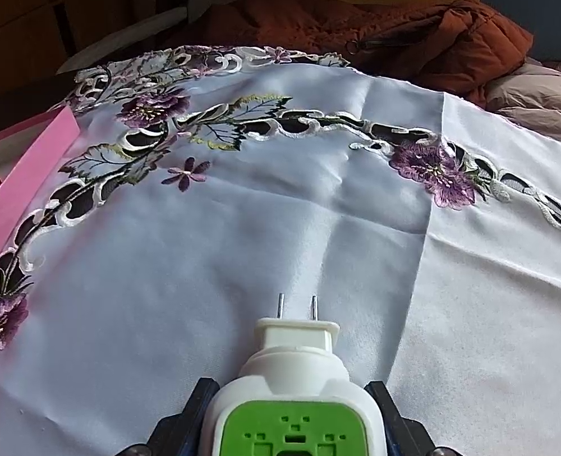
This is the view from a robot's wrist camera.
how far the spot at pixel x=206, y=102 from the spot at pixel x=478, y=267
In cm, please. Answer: It's about 23.7 cm.
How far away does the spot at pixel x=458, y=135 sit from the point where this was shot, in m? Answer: Looks like 0.232 m.
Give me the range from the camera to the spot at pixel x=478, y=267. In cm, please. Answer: About 15.1 cm from the camera.
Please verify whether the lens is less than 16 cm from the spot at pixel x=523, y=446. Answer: Yes.
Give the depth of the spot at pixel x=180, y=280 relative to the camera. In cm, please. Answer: It's 14.6 cm away.
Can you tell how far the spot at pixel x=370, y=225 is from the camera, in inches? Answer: Approximately 6.6 in.
